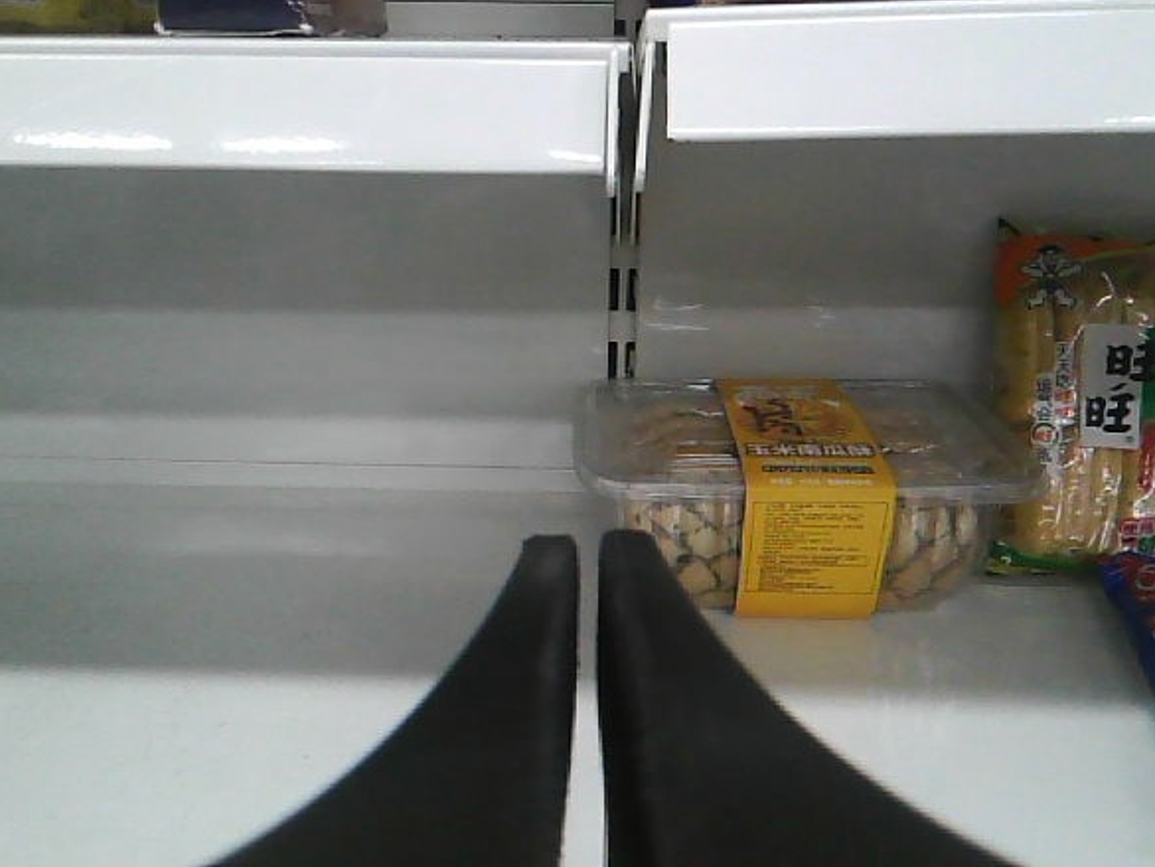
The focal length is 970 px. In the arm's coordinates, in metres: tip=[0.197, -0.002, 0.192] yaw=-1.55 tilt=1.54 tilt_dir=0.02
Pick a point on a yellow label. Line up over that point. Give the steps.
Yellow label: at (822, 492)
Spot straight below the gripper: (589, 746)
Error right in the picture ≈ 0.120 m
Error up in the picture ≈ 0.322 m
Picture right, in the arm's axes = (cos(yaw), sin(yaw)) = (cos(-1.55), sin(-1.55)) = (0.021, -1.000)
Picture up, in the arm's axes = (-sin(yaw), cos(yaw)) = (1.000, 0.021)
Move = error right · picture right + error up · picture up = 0.120 · (0.021, -1.000) + 0.322 · (1.000, 0.021) = (0.325, -0.113) m
New position = tip + move = (0.197, -0.002) + (0.325, -0.113) = (0.522, -0.115) m
Length of the move = √(0.325² + (-0.113)²) = 0.344 m
Lined up before the move (within 0.02 m)? 0.344 ≥ 0.02, so no
